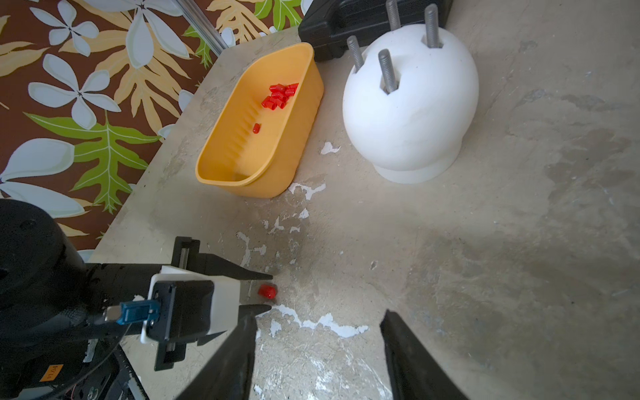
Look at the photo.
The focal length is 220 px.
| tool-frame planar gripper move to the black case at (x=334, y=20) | 2.2 centimetres right, 16.7 centimetres up |
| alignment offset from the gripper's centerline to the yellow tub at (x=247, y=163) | 13.0 centimetres left, 3.8 centimetres down |
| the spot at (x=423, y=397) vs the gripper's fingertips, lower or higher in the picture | lower |
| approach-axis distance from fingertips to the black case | 38.0 centimetres |
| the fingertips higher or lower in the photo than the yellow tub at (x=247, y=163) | lower |
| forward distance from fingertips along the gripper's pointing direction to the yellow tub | 32.3 centimetres |
